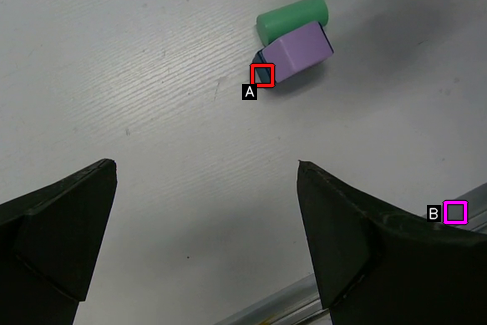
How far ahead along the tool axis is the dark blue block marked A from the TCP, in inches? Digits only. 5.6
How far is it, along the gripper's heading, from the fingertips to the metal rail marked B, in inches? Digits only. 2.5
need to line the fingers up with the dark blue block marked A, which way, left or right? right
